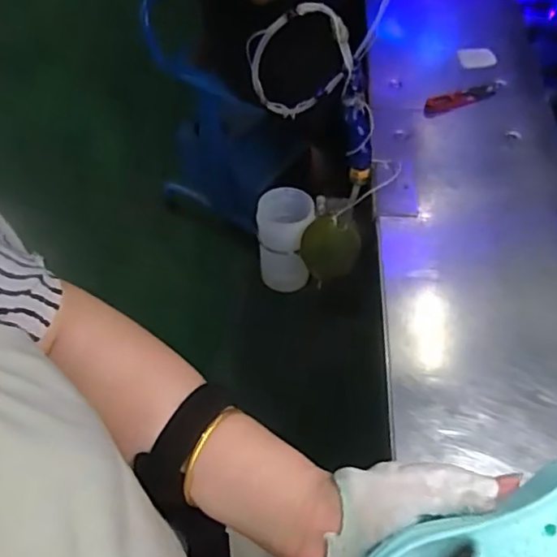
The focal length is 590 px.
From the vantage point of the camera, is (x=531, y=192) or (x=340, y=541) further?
(x=531, y=192)

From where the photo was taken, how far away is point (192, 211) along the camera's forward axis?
1.483 meters

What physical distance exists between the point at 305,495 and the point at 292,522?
0.050 feet

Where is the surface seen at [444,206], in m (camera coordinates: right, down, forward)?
(0.186, -0.081, 0.664)

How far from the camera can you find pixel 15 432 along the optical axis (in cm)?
21.8

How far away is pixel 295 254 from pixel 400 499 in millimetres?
458

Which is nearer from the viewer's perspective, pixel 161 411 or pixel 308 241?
pixel 161 411

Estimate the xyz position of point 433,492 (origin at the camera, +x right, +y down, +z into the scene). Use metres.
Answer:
(0.079, 0.109, 0.301)

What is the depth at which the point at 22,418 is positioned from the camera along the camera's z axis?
0.739 feet

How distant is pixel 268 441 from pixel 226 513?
46 millimetres

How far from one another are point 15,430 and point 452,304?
46.2cm

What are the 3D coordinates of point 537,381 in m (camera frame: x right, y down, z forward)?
(0.234, 0.093, 0.535)

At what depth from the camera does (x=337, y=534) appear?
11.86 inches

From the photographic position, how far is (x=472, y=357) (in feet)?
1.830

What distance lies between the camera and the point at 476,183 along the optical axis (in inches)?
26.99

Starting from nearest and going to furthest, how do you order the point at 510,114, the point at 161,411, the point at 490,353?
the point at 161,411
the point at 490,353
the point at 510,114

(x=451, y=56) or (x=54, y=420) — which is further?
(x=451, y=56)

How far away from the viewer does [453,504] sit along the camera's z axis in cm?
29.8

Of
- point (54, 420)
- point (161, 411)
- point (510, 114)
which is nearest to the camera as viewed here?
point (54, 420)

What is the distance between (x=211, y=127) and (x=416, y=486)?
1082 mm

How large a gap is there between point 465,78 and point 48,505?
0.766 m

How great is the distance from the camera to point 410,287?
0.598 m

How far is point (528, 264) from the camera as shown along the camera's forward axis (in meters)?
0.629
